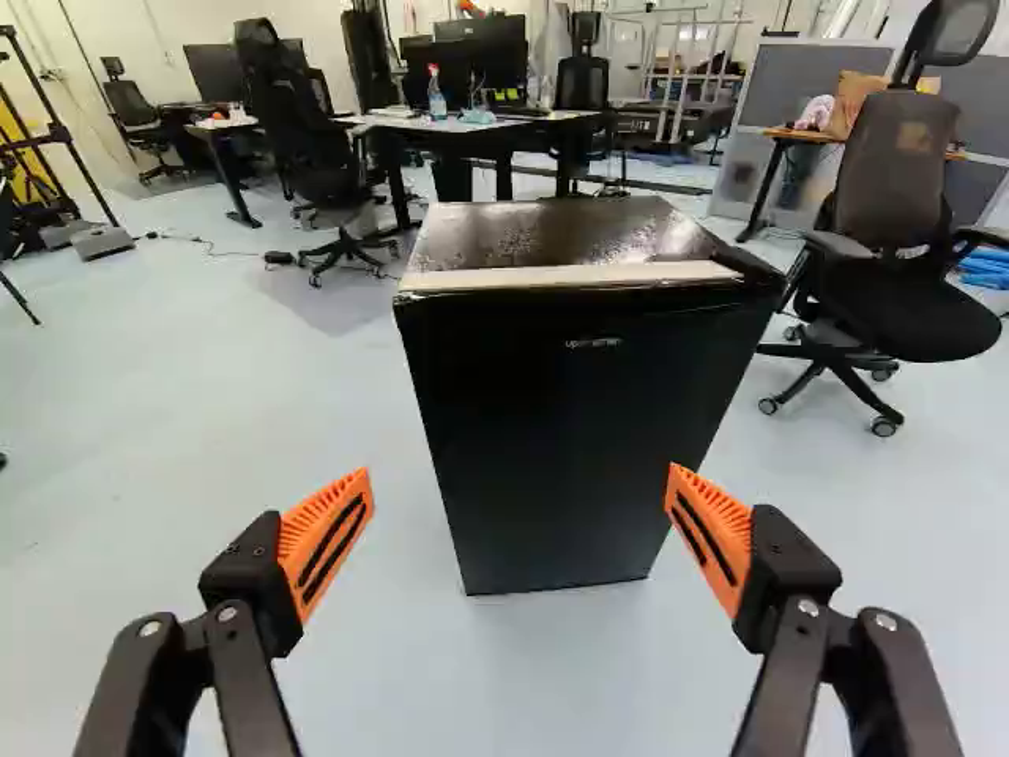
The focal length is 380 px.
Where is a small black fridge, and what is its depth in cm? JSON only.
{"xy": [577, 418], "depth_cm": 55.4}
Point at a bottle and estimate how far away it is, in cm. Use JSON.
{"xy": [437, 93], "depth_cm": 202.6}
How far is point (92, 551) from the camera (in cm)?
101.7
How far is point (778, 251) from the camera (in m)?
2.717
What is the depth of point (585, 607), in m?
0.895
